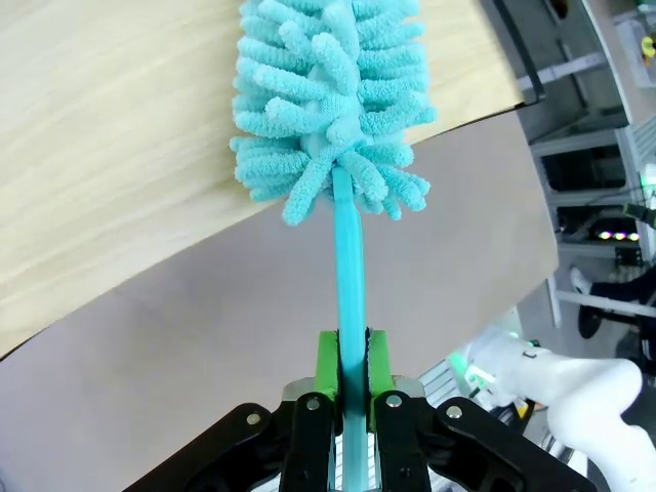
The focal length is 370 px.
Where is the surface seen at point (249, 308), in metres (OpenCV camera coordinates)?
(-0.113, 0.081, 0.521)

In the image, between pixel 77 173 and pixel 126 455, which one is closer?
pixel 77 173

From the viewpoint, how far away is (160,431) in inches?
19.19

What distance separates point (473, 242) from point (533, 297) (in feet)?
5.48

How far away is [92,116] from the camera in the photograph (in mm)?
150

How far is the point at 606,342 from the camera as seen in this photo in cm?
227.6

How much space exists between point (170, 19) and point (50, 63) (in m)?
0.07

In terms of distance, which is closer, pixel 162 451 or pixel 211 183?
pixel 211 183

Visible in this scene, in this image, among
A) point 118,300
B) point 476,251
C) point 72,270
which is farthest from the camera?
point 476,251

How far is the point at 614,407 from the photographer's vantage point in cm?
47.5

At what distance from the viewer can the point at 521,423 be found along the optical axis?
87.7 cm

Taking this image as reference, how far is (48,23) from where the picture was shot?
0.13 metres

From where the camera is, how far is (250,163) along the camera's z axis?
0.13 metres

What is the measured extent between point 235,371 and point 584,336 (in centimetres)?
255.6

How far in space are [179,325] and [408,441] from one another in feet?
1.54

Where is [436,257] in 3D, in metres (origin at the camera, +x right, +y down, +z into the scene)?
(0.183, 0.010, 0.616)

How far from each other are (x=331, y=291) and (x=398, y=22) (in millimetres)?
461

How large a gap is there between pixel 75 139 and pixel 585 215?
2.37 metres

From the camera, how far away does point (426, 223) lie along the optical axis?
605 millimetres

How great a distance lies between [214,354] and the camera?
50.9 cm

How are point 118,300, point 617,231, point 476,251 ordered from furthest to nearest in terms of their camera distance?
point 617,231, point 476,251, point 118,300

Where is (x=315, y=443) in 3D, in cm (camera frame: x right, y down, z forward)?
(-0.4, 5.0, 8.9)

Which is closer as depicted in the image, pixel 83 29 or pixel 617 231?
pixel 83 29
